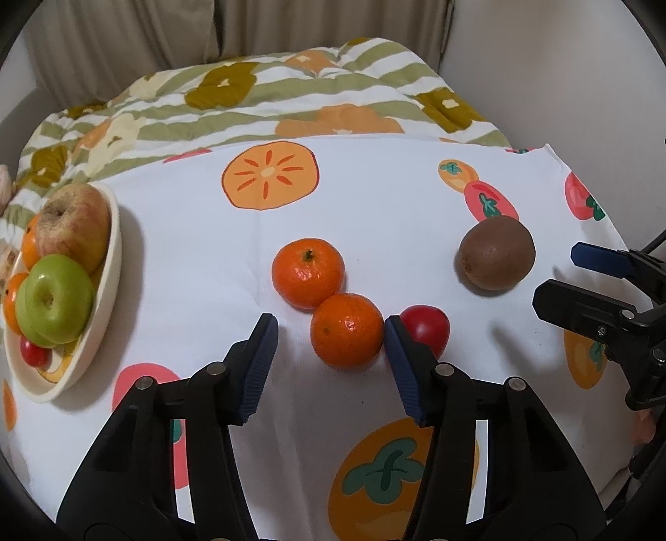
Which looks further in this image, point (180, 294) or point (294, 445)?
point (180, 294)

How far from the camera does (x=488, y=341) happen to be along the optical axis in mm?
136

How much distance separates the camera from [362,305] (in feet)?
0.379

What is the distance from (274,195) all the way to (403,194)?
0.100 m

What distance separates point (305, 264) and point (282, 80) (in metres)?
0.664

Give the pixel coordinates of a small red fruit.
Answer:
[429, 327]

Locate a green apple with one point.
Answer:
(56, 302)

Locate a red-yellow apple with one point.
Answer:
(73, 225)

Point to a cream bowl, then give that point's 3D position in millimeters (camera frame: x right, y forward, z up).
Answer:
[113,266], at (-139, 119, -8)

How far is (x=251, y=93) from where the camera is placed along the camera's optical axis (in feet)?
1.905

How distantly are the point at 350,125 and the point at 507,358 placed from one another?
1.781ft

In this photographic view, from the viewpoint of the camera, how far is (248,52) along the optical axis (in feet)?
2.756

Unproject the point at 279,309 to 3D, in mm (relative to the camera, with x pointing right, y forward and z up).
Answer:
(-30, 143, -31)

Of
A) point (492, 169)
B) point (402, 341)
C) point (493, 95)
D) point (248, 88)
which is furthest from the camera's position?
point (493, 95)

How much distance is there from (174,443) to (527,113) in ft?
3.507

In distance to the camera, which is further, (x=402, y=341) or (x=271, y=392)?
(x=271, y=392)

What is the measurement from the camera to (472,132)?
20.45 inches

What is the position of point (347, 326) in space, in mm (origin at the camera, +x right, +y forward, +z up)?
(7, 110, -31)

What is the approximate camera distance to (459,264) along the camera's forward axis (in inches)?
6.45

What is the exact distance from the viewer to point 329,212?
0.180m

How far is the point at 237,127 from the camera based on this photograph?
525 millimetres
